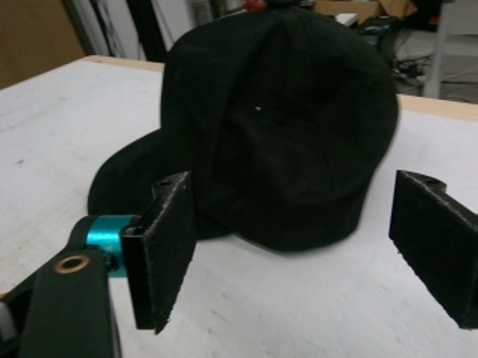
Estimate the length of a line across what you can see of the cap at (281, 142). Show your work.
Physical span ~ 14.1 cm
Opposite edges: (161, 95), (371, 178)
Span in pixels = sqrt((371 - 161)**2 + (178 - 95)**2) = 226 px
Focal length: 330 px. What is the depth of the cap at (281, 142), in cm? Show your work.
Depth = focal length * physical span / span in pixels = 330 * 14.1 / 226 = 20.6 cm
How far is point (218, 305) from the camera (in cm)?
17.8
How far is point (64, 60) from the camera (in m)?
1.785
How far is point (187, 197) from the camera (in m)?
0.094
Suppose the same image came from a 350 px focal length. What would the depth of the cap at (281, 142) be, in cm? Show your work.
Depth = focal length * physical span / span in pixels = 350 * 14.1 / 226 = 21.8 cm
